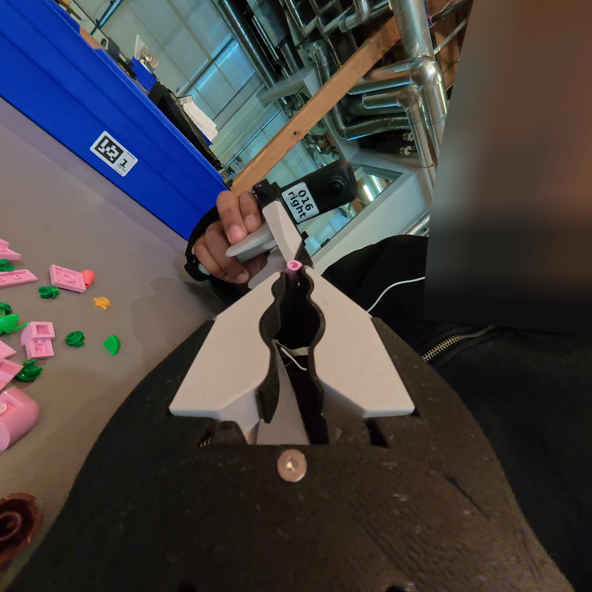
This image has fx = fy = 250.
est. distance the spot at (69, 353) to the big blue plastic bin at (80, 105):
30.2cm.
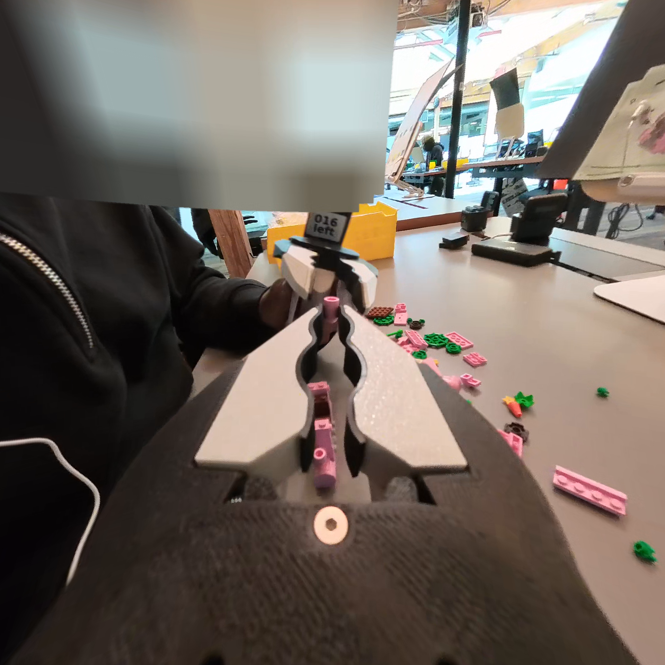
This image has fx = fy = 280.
est. distance the long pink plate at (590, 496) to the yellow bin at (374, 233):
54.5cm.
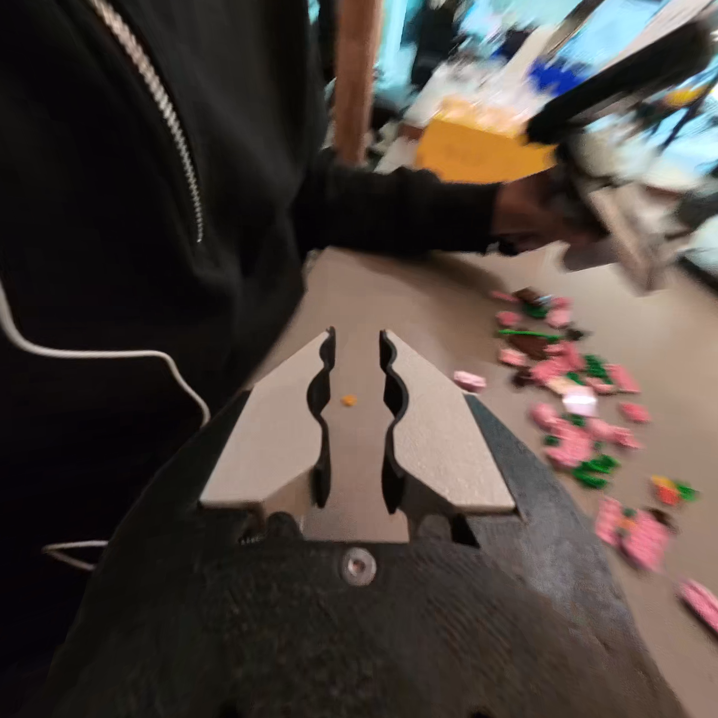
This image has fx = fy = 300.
est. distance the spot at (239, 472) to the spot at (605, 20):
617.5cm.
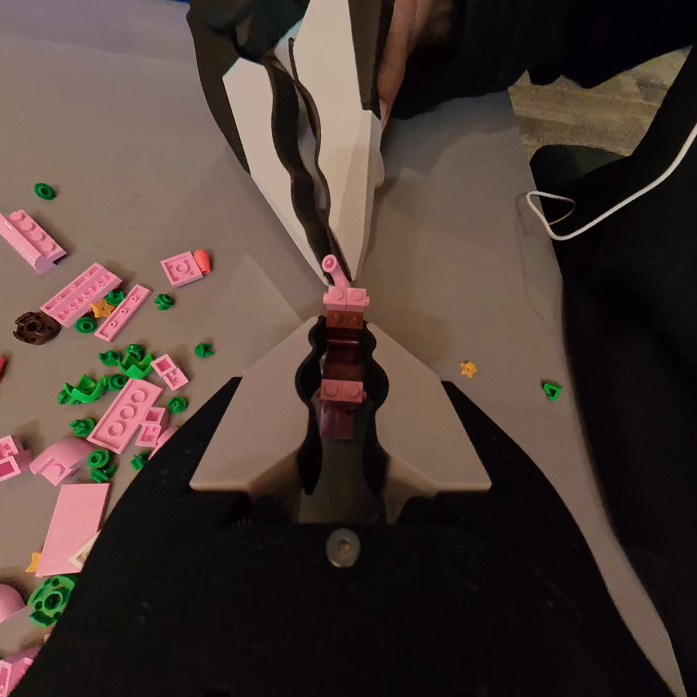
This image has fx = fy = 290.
est. distance the small yellow star at (468, 369) to the grey table at (433, 264):
7.1cm.
